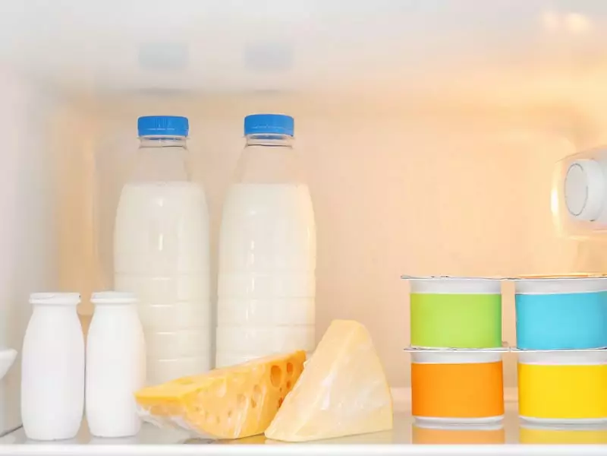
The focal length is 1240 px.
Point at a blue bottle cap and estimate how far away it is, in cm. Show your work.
Position in the image: (163, 125)
Endpoints: (137, 125), (189, 126)
Span in the image = √((189 − 137)² + (126 − 125)²) = 52 px
Actual span ≈ 3.9 cm
Distance = focal length × actual span ÷ span in the image = 1240 × 3.9 ÷ 52 = 93.0 cm
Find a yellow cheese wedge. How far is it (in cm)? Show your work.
Position in the image: (224, 398)
Endpoints: (141, 415), (299, 375)
Span in the image = √((299 − 141)² + (415 − 375)²) = 163 px
Actual span ≈ 10.9 cm
Distance = focal length × actual span ÷ span in the image = 1240 × 10.9 ÷ 163 = 82.9 cm
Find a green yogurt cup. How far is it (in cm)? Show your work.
Position in the image: (455, 312)
Endpoints: (410, 308), (501, 315)
Span in the image = √((501 − 410)² + (315 − 308)²) = 91 px
Actual span ≈ 6.5 cm
Distance = focal length × actual span ÷ span in the image = 1240 × 6.5 ÷ 91 = 88.6 cm
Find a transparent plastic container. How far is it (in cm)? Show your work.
Position in the image: (166, 251)
Endpoints: (155, 116), (175, 376)
Span in the image = √((175 − 155)² + (376 − 116)²) = 261 px
Actual span ≈ 19.8 cm
Distance = focal length × actual span ÷ span in the image = 1240 × 19.8 ÷ 261 = 94.1 cm
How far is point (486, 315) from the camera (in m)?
0.885
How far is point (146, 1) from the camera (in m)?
0.801
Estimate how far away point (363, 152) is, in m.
1.074
